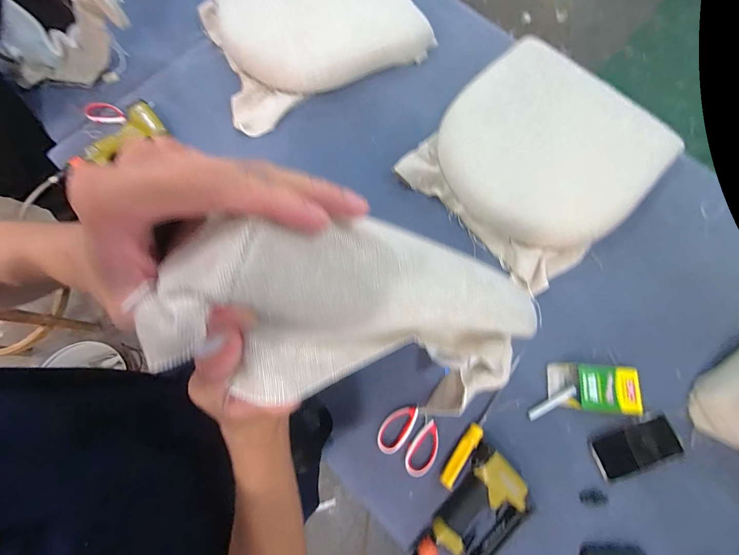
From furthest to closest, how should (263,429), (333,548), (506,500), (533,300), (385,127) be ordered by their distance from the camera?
1. (333,548)
2. (385,127)
3. (533,300)
4. (506,500)
5. (263,429)

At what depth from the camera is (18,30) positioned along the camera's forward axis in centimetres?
76.2

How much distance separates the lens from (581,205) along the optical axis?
602 mm

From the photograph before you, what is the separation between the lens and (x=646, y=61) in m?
1.81

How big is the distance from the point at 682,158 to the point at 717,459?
628 millimetres

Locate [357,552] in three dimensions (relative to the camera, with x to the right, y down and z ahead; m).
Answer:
(-0.043, 1.027, 1.186)

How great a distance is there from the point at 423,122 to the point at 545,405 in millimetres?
660

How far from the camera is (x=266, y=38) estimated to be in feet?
2.69

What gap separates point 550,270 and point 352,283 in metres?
0.65

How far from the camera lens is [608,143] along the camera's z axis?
2.090ft

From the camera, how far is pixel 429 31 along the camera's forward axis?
30.45 inches

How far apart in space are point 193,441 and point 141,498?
0.10 meters

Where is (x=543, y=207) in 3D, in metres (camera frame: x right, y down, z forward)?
(0.344, -0.138, 0.625)

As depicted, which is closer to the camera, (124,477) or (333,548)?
(124,477)

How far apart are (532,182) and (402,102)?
0.37 meters

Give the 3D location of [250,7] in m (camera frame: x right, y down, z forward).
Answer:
(-0.303, -0.687, 0.806)

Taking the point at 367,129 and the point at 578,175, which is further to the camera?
the point at 367,129

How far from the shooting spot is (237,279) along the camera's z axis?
4.79 inches

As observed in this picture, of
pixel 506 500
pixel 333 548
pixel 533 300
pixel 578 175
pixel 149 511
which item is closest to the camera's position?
pixel 149 511

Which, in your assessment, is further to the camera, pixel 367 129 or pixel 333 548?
pixel 333 548

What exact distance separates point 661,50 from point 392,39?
78.64 inches

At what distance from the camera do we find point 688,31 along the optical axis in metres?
1.72

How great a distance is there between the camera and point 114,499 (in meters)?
0.24
